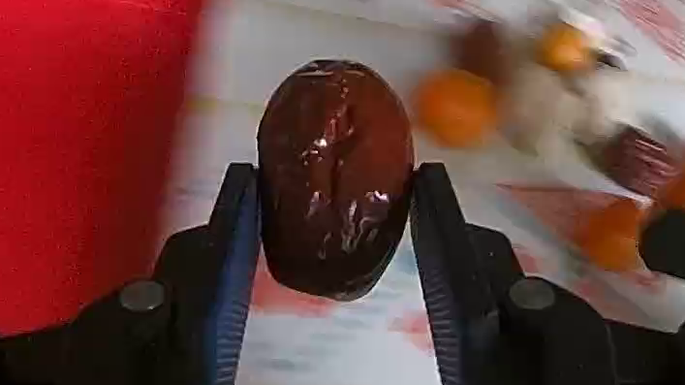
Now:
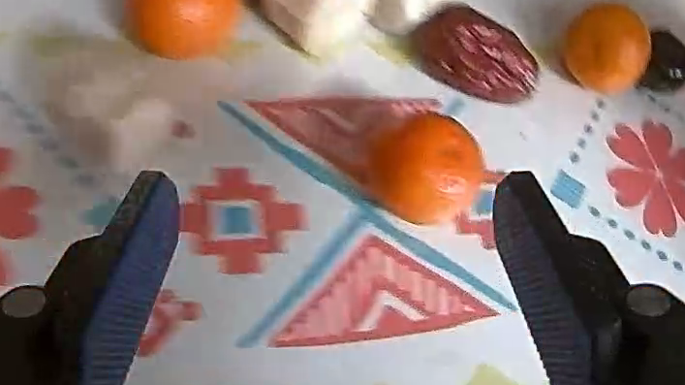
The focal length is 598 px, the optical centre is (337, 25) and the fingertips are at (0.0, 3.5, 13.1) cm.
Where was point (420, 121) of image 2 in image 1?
[615, 205]
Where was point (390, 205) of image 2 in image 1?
[597, 261]
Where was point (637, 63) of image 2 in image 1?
out of view
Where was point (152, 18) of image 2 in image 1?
[436, 116]
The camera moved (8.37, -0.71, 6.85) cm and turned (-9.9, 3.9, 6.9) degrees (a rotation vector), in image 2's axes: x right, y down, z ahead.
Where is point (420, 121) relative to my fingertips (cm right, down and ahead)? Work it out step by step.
In image 1: (615, 205)
Lens distortion: too large to triangulate
Depth: about 16.6 cm
Right of the camera = (x - centre x) * depth / focal length = (420 - 337) * 16.6 / 598 = 2.3 cm
Down from the camera = (y - centre y) * depth / focal length = (121 - 25) * 16.6 / 598 = 2.7 cm
From the fingertips = (right, down, depth) - fingertips = (2.3, 2.7, 16.6) - (0.0, 3.5, 13.1) = (2.3, -0.8, 3.5) cm
Between the fingers? no
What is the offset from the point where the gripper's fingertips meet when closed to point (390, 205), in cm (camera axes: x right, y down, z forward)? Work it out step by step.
In image 1: (597, 261)
Lens distortion: too large to triangulate
Depth: about 16.3 cm
Right of the camera: about 1.5 cm
Down from the camera: about 5.1 cm
From the fingertips = (right, down, depth) - fingertips = (1.5, 5.1, 16.3) - (0.0, 3.5, 13.1) = (1.5, 1.6, 3.2) cm
Between the fingers? no
